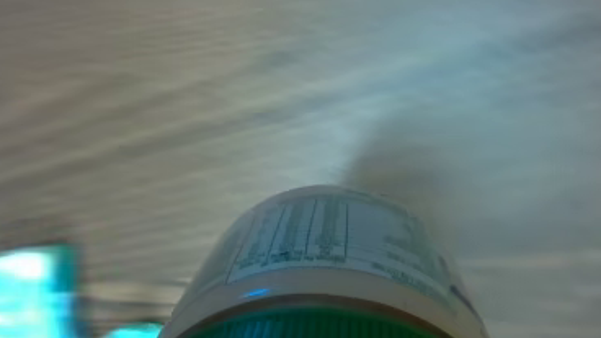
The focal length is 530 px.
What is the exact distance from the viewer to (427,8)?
0.277 metres

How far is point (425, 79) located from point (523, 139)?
0.194ft

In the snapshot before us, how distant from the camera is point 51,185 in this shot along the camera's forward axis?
322 mm

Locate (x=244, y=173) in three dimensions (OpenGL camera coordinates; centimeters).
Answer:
(-3.1, -0.3, -29.8)

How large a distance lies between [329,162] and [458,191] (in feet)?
0.230

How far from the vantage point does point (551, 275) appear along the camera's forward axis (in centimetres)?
26.6

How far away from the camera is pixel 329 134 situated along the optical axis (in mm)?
288

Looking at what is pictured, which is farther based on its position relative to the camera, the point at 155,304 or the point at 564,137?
the point at 155,304

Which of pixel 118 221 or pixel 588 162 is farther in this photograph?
pixel 118 221

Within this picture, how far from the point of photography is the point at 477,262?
10.75 inches

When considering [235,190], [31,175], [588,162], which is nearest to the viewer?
[588,162]

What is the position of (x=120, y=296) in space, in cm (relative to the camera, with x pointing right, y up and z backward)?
(-10.6, -7.6, -31.4)

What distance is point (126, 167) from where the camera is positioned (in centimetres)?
31.2

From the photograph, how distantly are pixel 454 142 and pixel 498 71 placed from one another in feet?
0.140

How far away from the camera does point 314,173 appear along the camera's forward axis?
0.290 metres

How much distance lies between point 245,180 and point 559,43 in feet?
0.585

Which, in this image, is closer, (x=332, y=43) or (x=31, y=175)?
(x=332, y=43)

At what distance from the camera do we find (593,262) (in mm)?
261

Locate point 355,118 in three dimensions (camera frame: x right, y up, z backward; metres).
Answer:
(0.030, 0.027, -0.285)

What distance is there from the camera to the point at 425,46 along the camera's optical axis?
0.277 metres

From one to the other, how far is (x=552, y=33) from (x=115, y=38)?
0.782ft

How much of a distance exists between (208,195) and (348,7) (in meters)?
0.128

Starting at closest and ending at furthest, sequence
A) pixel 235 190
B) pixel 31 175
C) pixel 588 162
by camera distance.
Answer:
1. pixel 588 162
2. pixel 235 190
3. pixel 31 175
